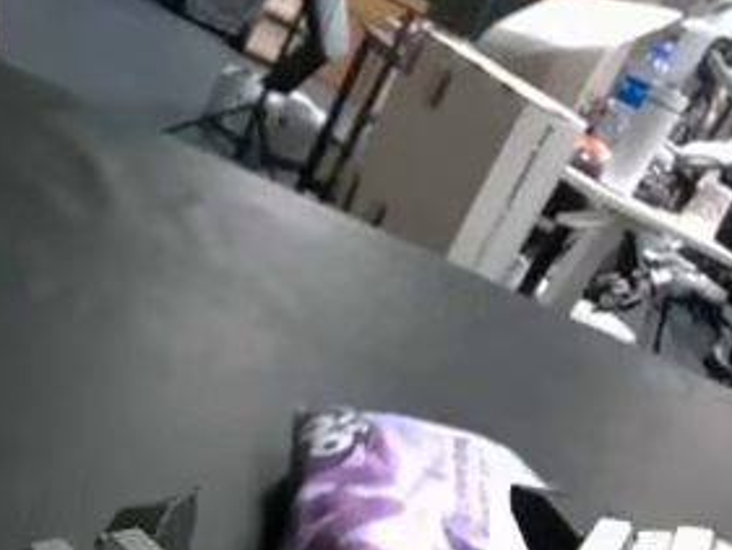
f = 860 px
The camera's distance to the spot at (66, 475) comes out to 236 mm.
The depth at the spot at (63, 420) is 256 mm.
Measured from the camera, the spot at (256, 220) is 497 mm away.
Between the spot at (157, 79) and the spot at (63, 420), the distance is 4023 mm.
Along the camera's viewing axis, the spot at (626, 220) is 1499 mm out.
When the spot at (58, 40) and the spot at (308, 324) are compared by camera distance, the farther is the spot at (58, 40).
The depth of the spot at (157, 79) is 4055 mm.
